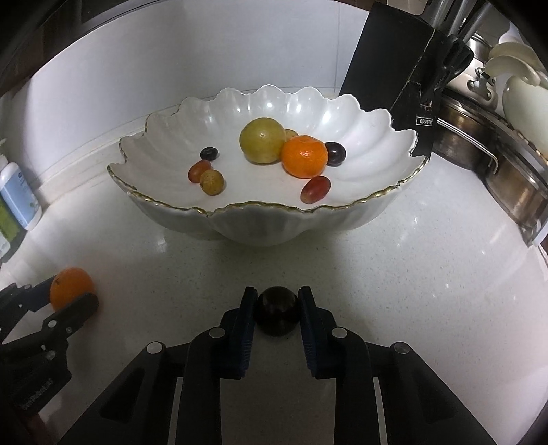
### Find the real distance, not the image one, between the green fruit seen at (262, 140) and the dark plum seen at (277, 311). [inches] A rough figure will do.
My estimate is 6in.

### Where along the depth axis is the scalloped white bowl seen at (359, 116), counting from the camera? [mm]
It's 218mm away.

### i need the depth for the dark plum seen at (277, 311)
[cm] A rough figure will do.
Its depth is about 10cm.

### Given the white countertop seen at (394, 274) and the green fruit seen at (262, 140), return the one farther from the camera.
It would be the green fruit.

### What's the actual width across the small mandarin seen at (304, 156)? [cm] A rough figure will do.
That'd be about 4cm.

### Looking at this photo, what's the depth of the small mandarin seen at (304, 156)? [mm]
The camera is 179mm from the small mandarin seen at (304, 156).

